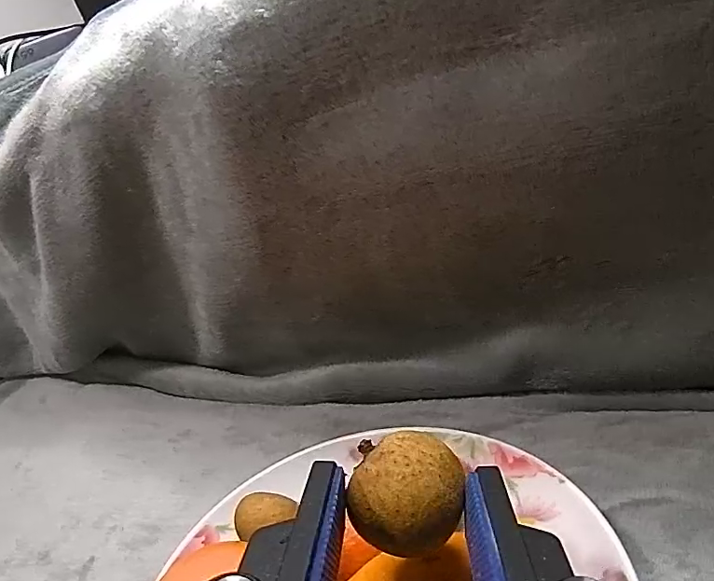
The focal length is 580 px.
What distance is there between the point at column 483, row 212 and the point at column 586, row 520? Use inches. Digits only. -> 4.2
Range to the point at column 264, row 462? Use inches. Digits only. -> 10.5
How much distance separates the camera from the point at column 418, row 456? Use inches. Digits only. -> 4.9
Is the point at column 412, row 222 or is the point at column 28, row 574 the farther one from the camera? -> point at column 28, row 574
